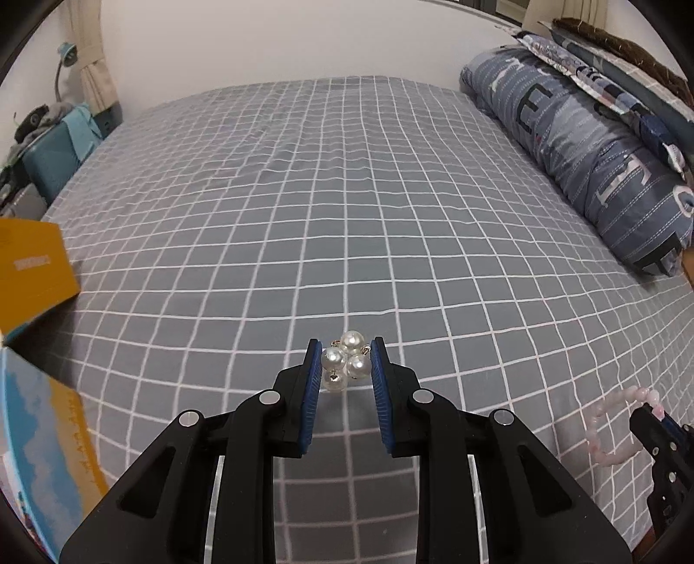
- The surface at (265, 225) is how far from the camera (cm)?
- 33.5 cm.
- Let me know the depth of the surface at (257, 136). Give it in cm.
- 53.3 cm.
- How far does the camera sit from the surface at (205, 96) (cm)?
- 66.6 cm.
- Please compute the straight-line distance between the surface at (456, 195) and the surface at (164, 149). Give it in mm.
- 714 mm.
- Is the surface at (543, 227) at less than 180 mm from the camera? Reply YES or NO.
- NO.
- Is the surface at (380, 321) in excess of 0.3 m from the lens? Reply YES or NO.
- NO.
